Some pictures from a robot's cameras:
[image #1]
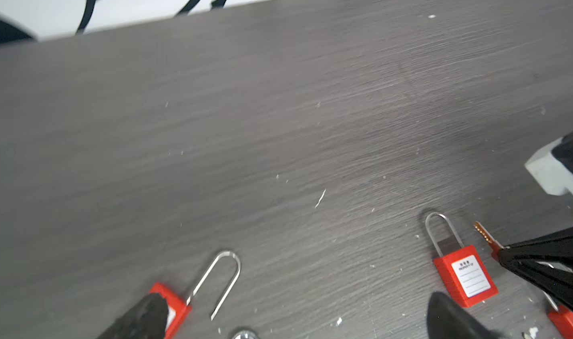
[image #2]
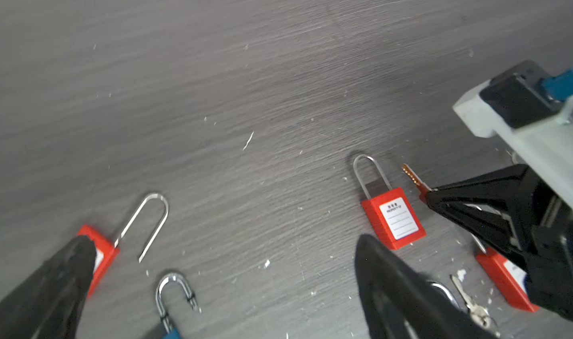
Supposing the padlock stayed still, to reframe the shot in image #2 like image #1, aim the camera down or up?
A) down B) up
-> B
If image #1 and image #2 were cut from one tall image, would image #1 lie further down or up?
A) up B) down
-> A
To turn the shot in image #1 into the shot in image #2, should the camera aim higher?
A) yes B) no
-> B
